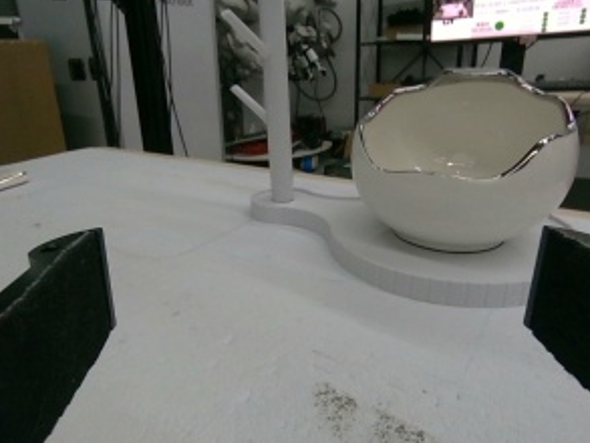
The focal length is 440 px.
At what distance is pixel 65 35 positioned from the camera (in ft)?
7.24

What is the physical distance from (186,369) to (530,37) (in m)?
1.72

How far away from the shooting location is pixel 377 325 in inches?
9.02

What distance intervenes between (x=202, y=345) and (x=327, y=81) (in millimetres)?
3544

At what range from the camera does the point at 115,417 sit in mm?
171

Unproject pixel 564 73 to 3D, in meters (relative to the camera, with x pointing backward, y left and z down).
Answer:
(-2.614, -1.558, -0.856)

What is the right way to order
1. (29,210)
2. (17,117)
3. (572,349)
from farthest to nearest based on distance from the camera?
(17,117) → (29,210) → (572,349)

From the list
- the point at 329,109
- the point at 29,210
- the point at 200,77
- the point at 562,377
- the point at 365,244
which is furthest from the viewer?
the point at 329,109

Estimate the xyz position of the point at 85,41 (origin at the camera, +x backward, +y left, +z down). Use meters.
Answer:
(-2.164, 1.062, -0.914)

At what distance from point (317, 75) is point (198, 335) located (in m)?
3.37

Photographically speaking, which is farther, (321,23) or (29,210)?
(321,23)

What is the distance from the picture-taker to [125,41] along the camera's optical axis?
158.0 cm

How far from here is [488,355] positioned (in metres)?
0.20

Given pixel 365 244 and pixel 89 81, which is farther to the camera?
pixel 89 81

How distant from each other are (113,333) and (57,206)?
10.50 inches

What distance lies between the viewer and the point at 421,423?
0.17 meters

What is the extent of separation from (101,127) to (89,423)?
2.44 m

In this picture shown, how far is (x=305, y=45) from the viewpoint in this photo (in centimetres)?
325.9

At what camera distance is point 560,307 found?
0.09 m

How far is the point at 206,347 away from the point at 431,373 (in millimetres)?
106

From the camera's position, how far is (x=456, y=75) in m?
0.31

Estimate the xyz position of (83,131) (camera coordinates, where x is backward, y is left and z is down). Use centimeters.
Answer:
(-238.3, 118.1, -50.1)

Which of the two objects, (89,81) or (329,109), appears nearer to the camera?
(89,81)
